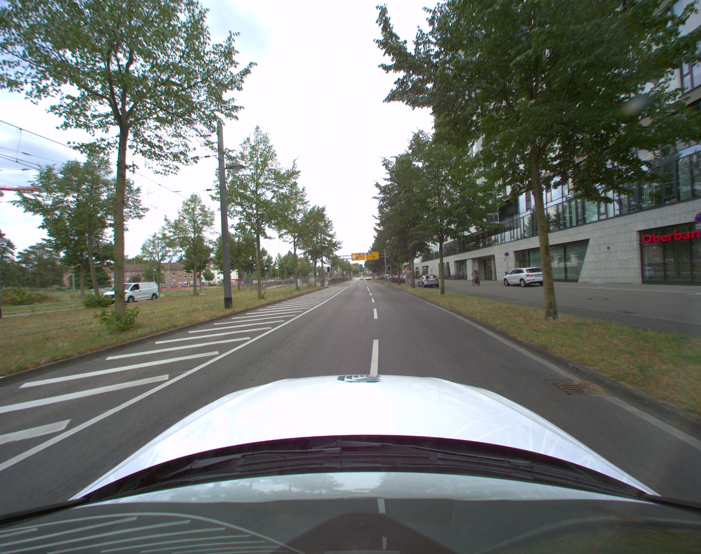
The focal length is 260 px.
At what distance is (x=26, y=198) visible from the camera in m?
15.1

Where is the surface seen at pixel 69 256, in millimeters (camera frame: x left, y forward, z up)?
(28897, 26482, 1923)

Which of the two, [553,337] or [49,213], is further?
[49,213]

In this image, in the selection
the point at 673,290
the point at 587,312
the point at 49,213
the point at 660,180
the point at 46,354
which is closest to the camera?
the point at 46,354

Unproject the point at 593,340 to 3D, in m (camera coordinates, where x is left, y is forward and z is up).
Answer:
(-4.49, 4.95, -1.22)

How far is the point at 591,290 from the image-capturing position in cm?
1566

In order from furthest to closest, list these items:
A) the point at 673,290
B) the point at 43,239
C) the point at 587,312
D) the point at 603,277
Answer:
the point at 43,239, the point at 603,277, the point at 673,290, the point at 587,312

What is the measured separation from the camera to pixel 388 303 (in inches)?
569

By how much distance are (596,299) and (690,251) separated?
826 cm

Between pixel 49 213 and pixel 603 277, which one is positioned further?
pixel 603 277

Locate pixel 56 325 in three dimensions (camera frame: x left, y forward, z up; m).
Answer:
(10.85, 9.53, -1.80)

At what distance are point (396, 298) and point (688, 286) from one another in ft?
52.4

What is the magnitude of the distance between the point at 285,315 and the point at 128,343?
17.3ft

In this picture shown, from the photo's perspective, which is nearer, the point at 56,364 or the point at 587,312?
the point at 56,364

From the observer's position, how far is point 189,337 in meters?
6.92

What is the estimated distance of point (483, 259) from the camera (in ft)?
145

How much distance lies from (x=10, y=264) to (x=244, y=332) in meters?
116

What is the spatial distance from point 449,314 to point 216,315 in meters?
8.87

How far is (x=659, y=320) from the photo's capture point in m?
7.19

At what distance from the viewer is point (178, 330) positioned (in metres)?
7.65

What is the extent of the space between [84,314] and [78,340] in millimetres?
10250

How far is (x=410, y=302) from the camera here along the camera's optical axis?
14.5 m

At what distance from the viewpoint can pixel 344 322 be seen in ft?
28.6
